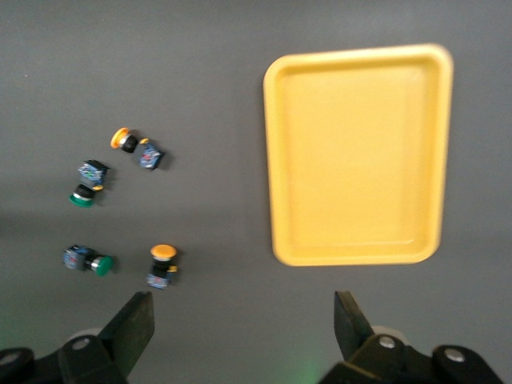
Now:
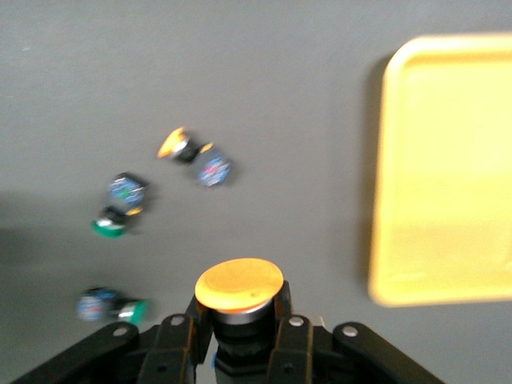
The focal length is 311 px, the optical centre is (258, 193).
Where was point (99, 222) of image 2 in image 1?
[74, 196]
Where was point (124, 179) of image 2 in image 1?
[88, 164]
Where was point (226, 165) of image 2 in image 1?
[156, 154]
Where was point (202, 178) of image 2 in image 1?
[141, 164]
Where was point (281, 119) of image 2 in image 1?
[198, 119]
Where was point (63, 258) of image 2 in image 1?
[54, 223]
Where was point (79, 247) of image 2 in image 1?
[65, 215]
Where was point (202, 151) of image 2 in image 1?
[140, 143]
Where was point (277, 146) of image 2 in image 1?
[197, 140]
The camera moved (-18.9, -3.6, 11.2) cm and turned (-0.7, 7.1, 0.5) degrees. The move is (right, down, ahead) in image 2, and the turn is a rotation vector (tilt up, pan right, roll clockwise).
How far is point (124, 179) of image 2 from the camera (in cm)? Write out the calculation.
Same point in image 1: (88, 164)
Lens distortion: small
With the camera's turn undone = (88, 164) rotated by (0.7, -7.1, -0.5) degrees = (33, 159)
Parallax in x = 33 - 124 = -91 px
Pixels from centre = 33 - 258 = -225 px
Depth = (focal length * move right - pixels from centre * move ahead) / parallax = (311 * (-18.9) - (-225) * 11.2) / (-91) = (-5877.9 - (-2520)) / (-91) = -3357.9 / (-91) = 36.9 cm
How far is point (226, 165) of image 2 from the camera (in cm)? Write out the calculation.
Same point in image 1: (156, 154)
Lens distortion: small
With the camera's turn undone = (156, 154) rotated by (0.7, -7.1, -0.5) degrees = (111, 149)
Parallax in x = 111 - 226 = -115 px
Pixels from centre = 111 - 258 = -147 px
Depth = (focal length * move right - pixels from centre * move ahead) / parallax = (311 * (-18.9) - (-147) * 11.2) / (-115) = (-5877.9 - (-1646.4)) / (-115) = -4231.5 / (-115) = 36.8 cm
